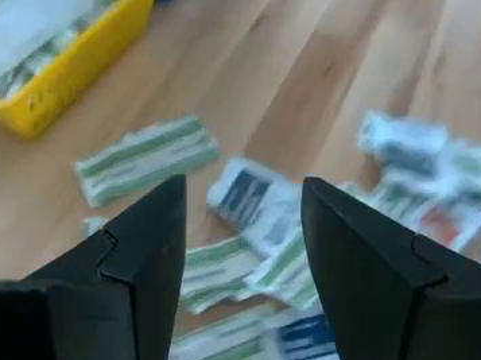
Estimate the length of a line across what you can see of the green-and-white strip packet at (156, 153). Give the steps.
Actual size ≈ 8.4 cm
Endpoints: (81, 184), (210, 132)
Size in pixels = √((210 - 81)² + (184 - 132)²) = 139 px
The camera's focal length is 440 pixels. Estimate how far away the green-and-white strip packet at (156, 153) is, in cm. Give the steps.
Distance from the camera = focal length × actual size / size in pixels = 440 × 8.4 / 139 = 26.6 cm
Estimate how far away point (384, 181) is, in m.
0.268
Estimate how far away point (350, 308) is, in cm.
7.9
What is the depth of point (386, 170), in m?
0.271
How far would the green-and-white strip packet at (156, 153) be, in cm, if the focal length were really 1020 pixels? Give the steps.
Distance from the camera = focal length × actual size / size in pixels = 1020 × 8.4 / 139 = 61.6 cm
